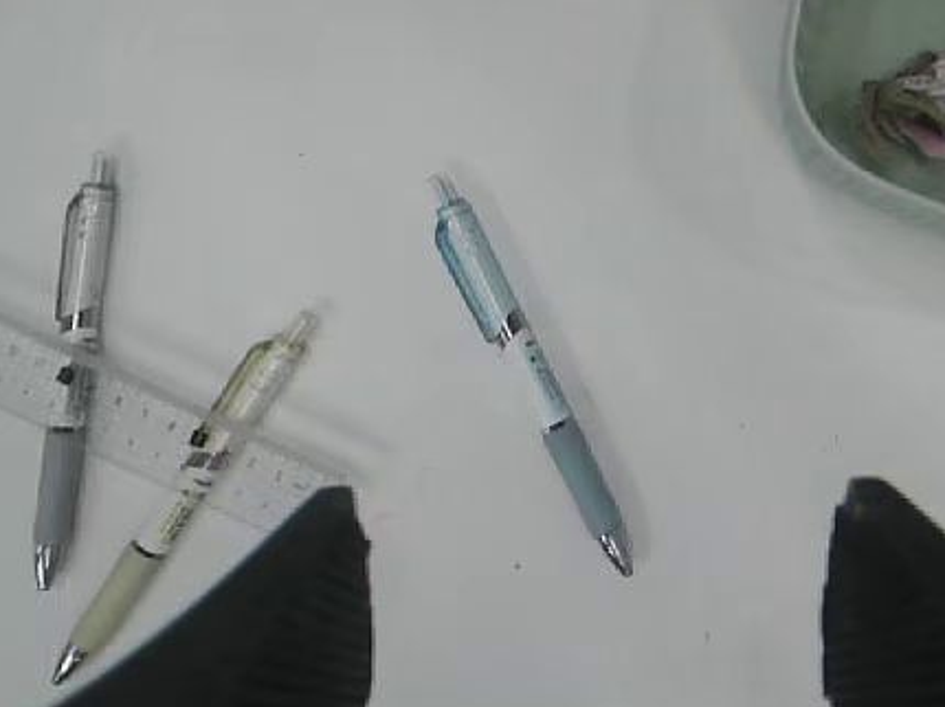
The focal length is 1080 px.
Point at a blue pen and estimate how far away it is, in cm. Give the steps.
Location: (532, 374)
Edge pixels: (431, 180), (629, 577)
Apparent size = √((629 - 431)² + (577 - 180)²) = 444 px
Physical size ≈ 15.2 cm
Depth = focal length · physical size / apparent size = 1080 · 15.2 / 444 = 37.0 cm
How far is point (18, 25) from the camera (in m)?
0.385
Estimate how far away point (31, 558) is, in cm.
37.5
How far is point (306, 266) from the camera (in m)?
0.376
